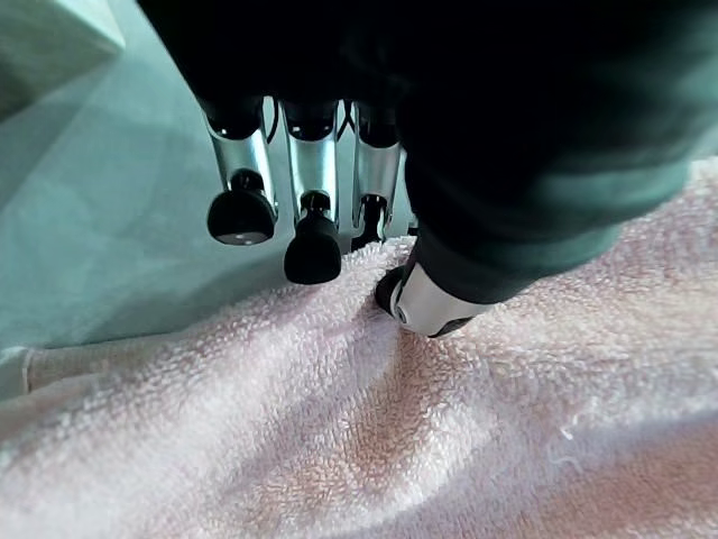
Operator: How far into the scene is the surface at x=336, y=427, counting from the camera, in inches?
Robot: 4.4 inches
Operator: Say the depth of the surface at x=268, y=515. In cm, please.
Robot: 10.9 centimeters
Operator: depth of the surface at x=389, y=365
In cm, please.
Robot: 11.1 centimeters
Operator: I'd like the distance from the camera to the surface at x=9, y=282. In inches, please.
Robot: 6.4 inches
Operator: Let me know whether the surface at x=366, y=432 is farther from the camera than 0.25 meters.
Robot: No
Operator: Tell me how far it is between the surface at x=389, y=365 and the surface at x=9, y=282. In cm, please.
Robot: 18.2 centimeters
